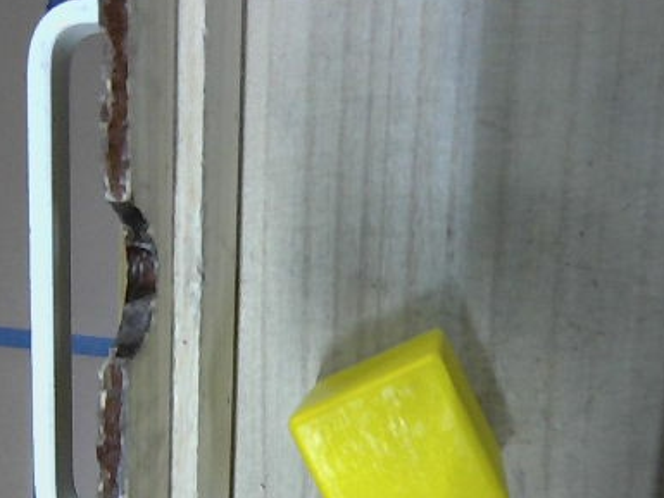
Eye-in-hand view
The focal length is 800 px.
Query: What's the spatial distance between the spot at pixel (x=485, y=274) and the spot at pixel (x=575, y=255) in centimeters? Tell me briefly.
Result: 3.0 cm
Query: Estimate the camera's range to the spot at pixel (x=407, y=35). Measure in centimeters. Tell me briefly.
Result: 26.2 cm or so.
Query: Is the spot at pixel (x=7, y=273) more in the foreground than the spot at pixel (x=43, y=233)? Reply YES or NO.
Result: NO
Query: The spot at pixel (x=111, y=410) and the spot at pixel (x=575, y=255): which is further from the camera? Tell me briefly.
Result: Looks like the spot at pixel (x=575, y=255).
